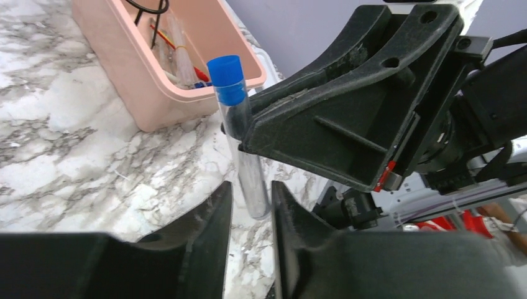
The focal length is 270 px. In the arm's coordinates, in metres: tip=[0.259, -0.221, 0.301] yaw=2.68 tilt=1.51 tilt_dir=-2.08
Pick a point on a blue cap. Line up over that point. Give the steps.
Blue cap: pixel (225, 78)
Going straight down, the gripper lands at: (252, 186)
Offset right in the picture: about -0.047 m
Offset up in the picture: about 0.008 m
Picture right, in the arm's axes = (cos(yaw), sin(yaw)) = (cos(2.68), sin(2.68)) = (-0.895, 0.445)
Picture up, in the arm's axes = (-sin(yaw), cos(yaw)) = (-0.445, -0.895)
Move = offset right * picture right + offset up * picture up = -0.047 * (-0.895, 0.445) + 0.008 * (-0.445, -0.895) = (0.039, -0.028) m
Goal = tip + move = (0.259, -0.221) + (0.039, -0.028) = (0.298, -0.249) m
Length of the move = sqrt(0.039^2 + (-0.028)^2) = 0.048 m
Lined up before the move (within 0.02 m)? 0.048 >= 0.02, so no
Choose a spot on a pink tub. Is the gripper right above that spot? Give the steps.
Pink tub: pixel (149, 93)
Going straight down, the gripper lands at: (252, 186)
Offset right in the picture: about -0.046 m
Offset up in the picture: about 0.202 m
Picture right, in the arm's axes = (cos(yaw), sin(yaw)) = (cos(2.68), sin(2.68)) = (-0.895, 0.445)
Picture up, in the arm's axes = (-sin(yaw), cos(yaw)) = (-0.445, -0.895)
Move = offset right * picture right + offset up * picture up = -0.046 * (-0.895, 0.445) + 0.202 * (-0.445, -0.895) = (-0.049, -0.201) m
Goal = tip + move = (0.259, -0.221) + (-0.049, -0.201) = (0.210, -0.422) m
Length of the move = sqrt((-0.049)^2 + (-0.201)^2) = 0.207 m
Lined up (within 0.02 m)? 0.207 >= 0.02, so no
